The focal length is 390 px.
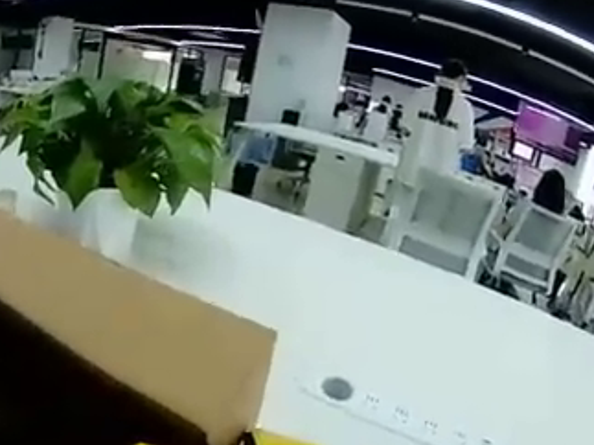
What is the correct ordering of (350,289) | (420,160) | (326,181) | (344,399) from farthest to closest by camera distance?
(326,181), (420,160), (350,289), (344,399)

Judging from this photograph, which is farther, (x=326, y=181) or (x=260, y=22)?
(x=260, y=22)

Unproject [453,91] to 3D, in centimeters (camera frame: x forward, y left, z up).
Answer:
(234.5, -106.5, 87.1)

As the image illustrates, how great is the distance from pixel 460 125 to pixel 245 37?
4224 millimetres

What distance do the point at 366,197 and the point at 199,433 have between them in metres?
3.464

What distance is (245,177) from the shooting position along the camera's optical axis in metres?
4.220

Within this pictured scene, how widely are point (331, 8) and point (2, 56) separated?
527.7 cm

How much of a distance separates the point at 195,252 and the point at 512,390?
607 mm

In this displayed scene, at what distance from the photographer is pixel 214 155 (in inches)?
23.86

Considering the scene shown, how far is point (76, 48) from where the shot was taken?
5.242m

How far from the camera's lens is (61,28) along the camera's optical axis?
4.972 m

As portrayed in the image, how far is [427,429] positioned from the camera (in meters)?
0.402

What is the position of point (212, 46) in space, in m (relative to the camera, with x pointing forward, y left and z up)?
(5.597, 1.233, 2.802)

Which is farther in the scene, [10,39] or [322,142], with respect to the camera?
[10,39]

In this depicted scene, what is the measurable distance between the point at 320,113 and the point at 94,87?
17.368 feet

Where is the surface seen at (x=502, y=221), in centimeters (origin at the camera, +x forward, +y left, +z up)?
(235.5, -139.4, 2.7)

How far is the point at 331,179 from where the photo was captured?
322.4cm

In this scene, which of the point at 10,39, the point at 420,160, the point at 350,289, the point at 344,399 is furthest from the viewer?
the point at 10,39

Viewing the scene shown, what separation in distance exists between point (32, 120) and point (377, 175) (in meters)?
3.281

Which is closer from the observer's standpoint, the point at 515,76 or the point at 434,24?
the point at 434,24

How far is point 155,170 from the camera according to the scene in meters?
0.557

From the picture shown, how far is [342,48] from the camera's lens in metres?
5.583

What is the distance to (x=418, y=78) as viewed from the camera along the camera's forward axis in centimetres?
597.2
